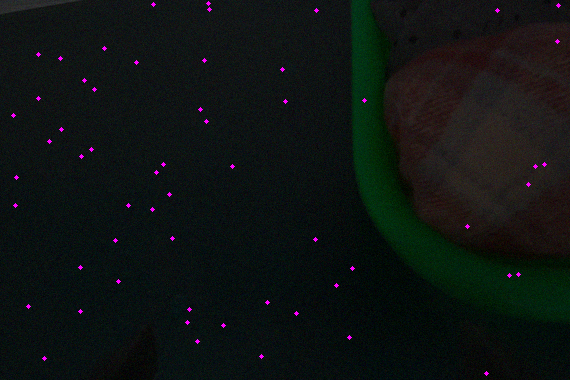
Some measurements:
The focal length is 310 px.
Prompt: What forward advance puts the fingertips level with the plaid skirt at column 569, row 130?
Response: Projected onto the approach axis, the distance from the fingertips to the plaid skirt at column 569, row 130 comes to 44 mm.

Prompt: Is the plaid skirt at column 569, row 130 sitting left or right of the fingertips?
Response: The side of the gripper that the plaid skirt at column 569, row 130 is on is the right.

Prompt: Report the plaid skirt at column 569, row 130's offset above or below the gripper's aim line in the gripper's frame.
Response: Relative to where the jaws point in the wrist view, the plaid skirt at column 569, row 130 is 51 mm up.

